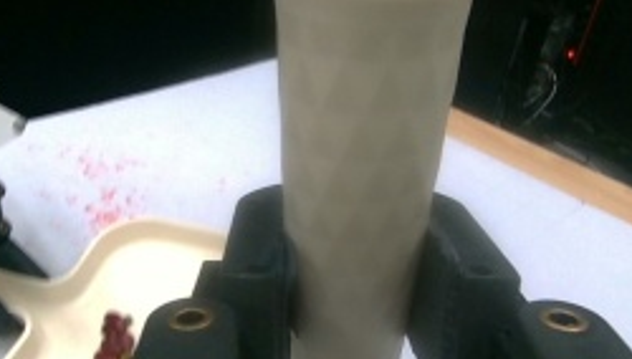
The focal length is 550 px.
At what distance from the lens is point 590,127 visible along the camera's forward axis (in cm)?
194.7

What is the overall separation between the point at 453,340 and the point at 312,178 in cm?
3.1

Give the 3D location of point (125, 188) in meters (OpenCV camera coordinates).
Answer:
(-0.152, 0.007, 0.432)

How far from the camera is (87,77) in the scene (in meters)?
1.169

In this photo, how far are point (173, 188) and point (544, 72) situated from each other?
1.719 metres

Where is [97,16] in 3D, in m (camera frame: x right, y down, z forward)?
(-0.451, -0.335, 1.139)

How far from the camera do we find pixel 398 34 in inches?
2.65

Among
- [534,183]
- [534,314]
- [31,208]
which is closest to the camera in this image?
[534,314]

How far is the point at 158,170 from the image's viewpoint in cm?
45.9

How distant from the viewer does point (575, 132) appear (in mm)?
2004

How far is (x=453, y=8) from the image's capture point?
6.9 centimetres

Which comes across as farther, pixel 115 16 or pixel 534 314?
pixel 115 16

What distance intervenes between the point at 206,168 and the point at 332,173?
1.324 ft

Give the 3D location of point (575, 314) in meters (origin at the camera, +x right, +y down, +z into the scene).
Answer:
(0.035, 0.018, 0.073)

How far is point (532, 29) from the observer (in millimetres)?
1834

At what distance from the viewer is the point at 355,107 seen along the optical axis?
72 mm

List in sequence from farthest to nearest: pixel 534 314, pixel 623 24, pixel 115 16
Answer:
1. pixel 623 24
2. pixel 115 16
3. pixel 534 314

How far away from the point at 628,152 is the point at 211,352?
2042 millimetres

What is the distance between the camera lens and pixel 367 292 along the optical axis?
0.087 metres

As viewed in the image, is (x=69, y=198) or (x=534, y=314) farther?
(x=69, y=198)

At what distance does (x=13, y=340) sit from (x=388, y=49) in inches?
12.23

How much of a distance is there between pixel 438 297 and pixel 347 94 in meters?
0.034

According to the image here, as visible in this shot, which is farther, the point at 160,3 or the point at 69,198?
the point at 160,3
